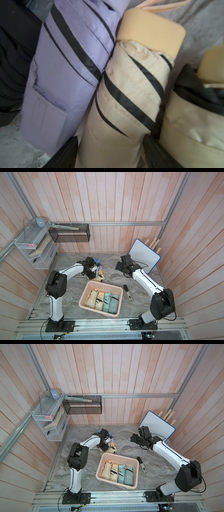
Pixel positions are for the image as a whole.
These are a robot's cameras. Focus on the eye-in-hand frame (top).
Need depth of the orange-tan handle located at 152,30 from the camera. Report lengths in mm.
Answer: Depth: 72 millimetres.
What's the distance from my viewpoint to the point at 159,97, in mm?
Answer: 76 millimetres from the camera.
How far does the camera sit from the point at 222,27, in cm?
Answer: 8.9 centimetres.
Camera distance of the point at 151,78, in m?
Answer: 0.072 metres.
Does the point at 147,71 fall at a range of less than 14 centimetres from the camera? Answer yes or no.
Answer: yes
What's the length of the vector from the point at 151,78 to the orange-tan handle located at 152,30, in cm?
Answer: Straight line: 3.4 centimetres.
